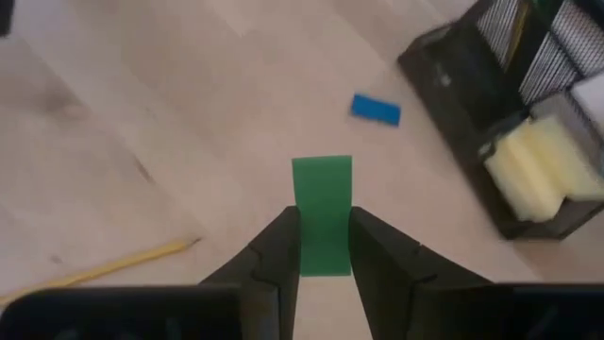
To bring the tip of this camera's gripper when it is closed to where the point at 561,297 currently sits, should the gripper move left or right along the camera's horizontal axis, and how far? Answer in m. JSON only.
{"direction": "right", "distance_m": 0.019}

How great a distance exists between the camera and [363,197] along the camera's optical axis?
271 millimetres

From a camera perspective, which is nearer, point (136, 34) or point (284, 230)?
point (284, 230)

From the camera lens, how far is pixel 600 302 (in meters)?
0.034

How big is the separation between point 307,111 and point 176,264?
17.0 centimetres

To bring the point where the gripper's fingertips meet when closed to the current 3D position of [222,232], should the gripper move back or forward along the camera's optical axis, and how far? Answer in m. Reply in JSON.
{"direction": "forward", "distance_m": 0.141}

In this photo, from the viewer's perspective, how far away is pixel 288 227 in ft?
0.266

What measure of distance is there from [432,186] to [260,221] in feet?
0.528

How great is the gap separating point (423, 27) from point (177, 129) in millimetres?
262

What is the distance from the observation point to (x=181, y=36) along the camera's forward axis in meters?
0.273

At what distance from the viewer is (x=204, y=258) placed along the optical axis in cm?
24.5

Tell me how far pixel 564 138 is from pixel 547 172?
0.101 ft

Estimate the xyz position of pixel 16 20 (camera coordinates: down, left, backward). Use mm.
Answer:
(-126, 242, -256)

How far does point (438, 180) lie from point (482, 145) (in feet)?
0.158

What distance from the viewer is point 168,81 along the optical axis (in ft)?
0.867

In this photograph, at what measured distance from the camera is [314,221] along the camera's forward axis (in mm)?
102

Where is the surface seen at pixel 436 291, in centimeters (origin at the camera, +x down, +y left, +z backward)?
(2.1, -2.4, -5.3)

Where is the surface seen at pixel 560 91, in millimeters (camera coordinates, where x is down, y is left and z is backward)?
(-65, -213, -249)

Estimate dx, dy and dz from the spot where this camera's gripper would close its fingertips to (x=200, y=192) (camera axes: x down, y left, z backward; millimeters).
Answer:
(0, 96, -144)

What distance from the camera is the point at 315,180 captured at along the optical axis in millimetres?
100

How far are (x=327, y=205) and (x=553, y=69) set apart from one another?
0.266m

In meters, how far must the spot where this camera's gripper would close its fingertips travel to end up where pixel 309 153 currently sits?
0.165

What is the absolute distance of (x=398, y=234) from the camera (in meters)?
0.079

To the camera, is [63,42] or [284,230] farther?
[63,42]

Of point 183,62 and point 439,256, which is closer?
point 439,256
